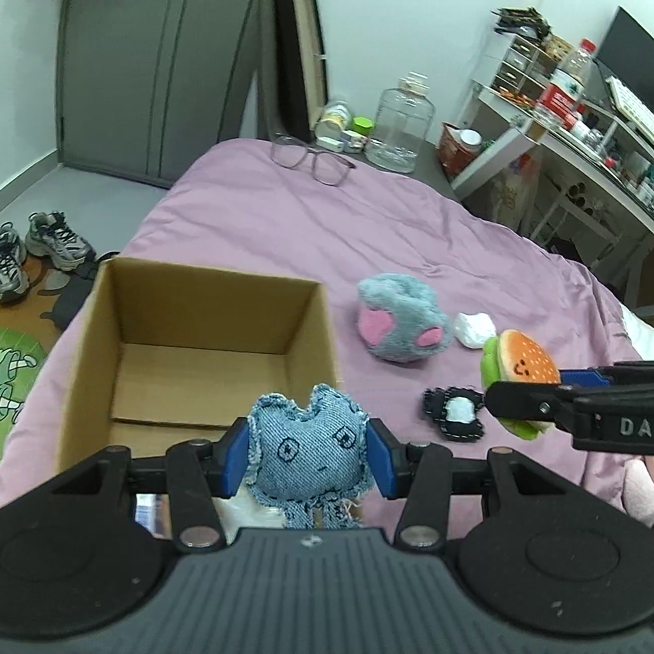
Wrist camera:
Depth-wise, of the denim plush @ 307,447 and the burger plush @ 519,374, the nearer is the denim plush.
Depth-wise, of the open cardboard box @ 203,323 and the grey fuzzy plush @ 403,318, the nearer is the open cardboard box.
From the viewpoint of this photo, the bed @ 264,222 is 44.1 cm away.
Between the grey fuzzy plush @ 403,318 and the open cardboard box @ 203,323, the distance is 17.1 cm.
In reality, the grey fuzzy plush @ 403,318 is 8.9 cm wide.
